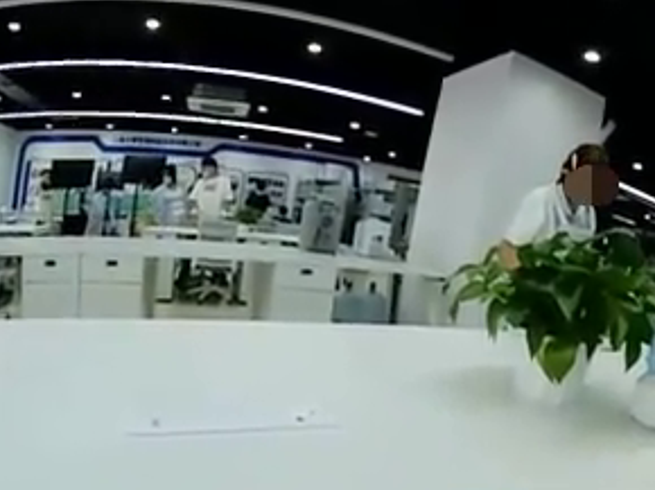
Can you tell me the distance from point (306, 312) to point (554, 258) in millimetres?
2208

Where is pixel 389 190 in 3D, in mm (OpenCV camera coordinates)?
(733, -663, 5817)

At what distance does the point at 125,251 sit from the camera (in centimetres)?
247.6

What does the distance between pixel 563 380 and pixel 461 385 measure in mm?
203

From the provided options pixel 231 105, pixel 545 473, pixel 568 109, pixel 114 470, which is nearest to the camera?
pixel 114 470

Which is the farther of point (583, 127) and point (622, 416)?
point (583, 127)

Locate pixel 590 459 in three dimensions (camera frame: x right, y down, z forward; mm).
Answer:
(349, 288, 524)

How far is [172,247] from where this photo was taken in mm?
2852

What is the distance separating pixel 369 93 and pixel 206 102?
1959mm

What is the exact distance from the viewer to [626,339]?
0.666 m

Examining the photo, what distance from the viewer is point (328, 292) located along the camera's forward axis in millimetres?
2887

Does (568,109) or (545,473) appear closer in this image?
(545,473)

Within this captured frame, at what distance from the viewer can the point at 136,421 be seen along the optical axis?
1.841 feet

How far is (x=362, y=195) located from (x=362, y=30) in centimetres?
229.6

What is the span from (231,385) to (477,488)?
0.419 metres

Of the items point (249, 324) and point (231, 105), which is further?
point (231, 105)

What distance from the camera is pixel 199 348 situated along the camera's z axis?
0.897 metres

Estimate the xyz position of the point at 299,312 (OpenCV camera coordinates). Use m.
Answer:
(-0.171, 0.394, 2.840)

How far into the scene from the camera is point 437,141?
12.220ft

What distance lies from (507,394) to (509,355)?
0.312m

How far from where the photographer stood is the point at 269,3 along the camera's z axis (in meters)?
3.642

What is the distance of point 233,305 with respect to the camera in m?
4.600

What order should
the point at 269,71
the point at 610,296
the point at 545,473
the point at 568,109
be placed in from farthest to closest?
the point at 269,71 → the point at 568,109 → the point at 610,296 → the point at 545,473
